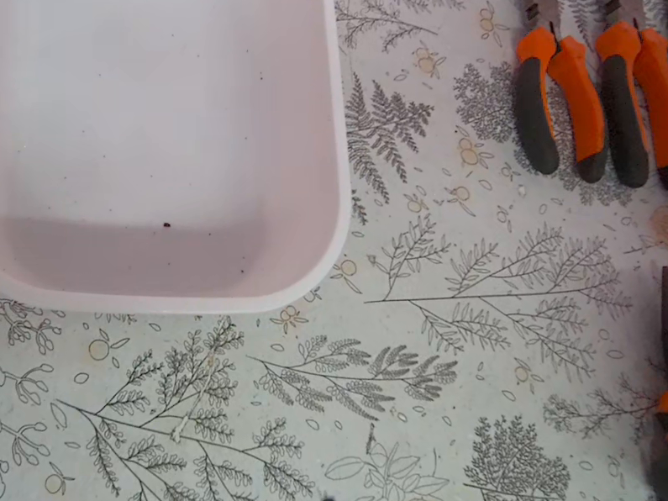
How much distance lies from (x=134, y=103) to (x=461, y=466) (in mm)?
227

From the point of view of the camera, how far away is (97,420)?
229 millimetres

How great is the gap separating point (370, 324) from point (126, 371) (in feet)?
0.391

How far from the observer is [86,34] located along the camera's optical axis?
264 mm

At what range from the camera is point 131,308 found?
0.186 meters

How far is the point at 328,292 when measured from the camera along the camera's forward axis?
286 mm

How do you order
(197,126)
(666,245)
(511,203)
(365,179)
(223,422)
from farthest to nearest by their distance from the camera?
(666,245), (511,203), (365,179), (197,126), (223,422)

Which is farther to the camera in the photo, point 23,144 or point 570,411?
point 570,411

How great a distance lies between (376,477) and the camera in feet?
0.899

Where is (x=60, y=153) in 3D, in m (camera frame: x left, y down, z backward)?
(0.130, -0.042, -0.245)

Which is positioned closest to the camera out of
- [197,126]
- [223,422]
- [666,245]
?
[223,422]

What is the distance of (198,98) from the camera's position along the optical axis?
281mm

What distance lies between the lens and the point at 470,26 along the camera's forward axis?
0.369 metres

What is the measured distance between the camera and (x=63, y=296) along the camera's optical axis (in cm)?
17.8

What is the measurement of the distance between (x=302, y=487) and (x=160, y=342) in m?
0.086

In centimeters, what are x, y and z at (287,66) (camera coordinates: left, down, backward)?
(2.5, -8.6, -27.8)

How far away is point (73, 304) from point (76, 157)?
97 mm

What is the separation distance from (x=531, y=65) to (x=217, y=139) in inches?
7.73

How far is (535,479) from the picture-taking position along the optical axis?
30.6 centimetres

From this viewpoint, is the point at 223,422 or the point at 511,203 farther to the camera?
the point at 511,203

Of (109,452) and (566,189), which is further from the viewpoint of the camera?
(566,189)

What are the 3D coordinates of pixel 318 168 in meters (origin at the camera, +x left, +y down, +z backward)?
(0.009, -0.033, -0.246)
